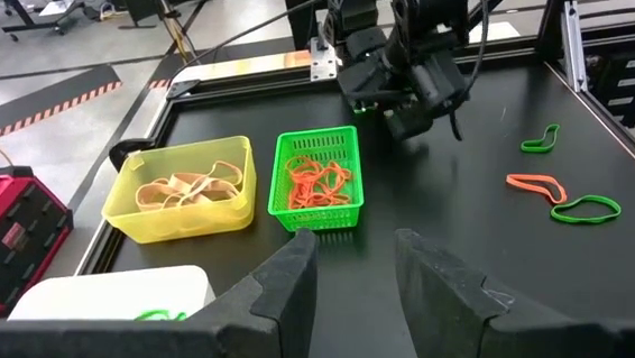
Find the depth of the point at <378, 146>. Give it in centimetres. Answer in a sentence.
It's about 56.8 centimeters away.
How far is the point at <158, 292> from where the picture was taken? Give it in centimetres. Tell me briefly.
38.2 centimeters, roughly.
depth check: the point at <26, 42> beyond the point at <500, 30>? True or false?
true
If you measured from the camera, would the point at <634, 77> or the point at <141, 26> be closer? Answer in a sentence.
The closer one is the point at <634, 77>.
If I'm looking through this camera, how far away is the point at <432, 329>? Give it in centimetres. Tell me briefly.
Close to 7.8 centimeters.
